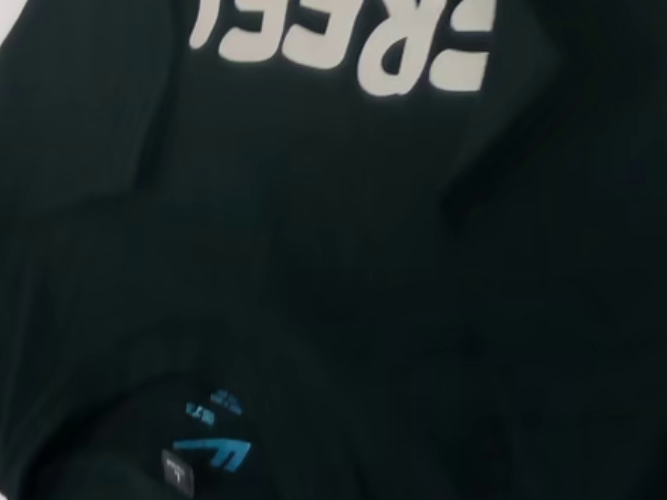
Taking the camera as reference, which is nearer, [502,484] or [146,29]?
[502,484]

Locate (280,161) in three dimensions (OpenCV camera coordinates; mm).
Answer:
(-20, -34, 351)

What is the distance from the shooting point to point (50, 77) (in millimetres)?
477

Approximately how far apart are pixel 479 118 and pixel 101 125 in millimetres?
212

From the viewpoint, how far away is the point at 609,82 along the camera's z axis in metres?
0.265

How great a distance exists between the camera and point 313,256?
1.068ft

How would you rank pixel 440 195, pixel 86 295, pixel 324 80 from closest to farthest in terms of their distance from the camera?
1. pixel 440 195
2. pixel 324 80
3. pixel 86 295

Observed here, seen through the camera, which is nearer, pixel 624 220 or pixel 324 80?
pixel 624 220

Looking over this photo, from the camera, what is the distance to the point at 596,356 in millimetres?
244

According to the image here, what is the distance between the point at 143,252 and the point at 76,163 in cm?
7.9

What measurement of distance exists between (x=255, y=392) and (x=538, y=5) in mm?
164

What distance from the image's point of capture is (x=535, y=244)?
0.267 metres

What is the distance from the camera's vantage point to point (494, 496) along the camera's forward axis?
254 mm

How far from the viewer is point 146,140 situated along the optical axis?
411 mm

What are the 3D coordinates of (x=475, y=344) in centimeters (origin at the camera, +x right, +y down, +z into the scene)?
(4.2, 2.8, 27.1)

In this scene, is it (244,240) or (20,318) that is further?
(20,318)

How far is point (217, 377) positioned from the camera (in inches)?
13.44

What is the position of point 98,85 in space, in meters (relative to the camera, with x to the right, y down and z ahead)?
(-0.112, -0.079, 0.447)

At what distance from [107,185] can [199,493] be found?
15.6cm

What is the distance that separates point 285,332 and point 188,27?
0.537ft

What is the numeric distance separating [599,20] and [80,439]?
0.848 ft

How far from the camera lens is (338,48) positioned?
1.138 feet

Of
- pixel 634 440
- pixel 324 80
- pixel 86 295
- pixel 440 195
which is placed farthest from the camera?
pixel 86 295
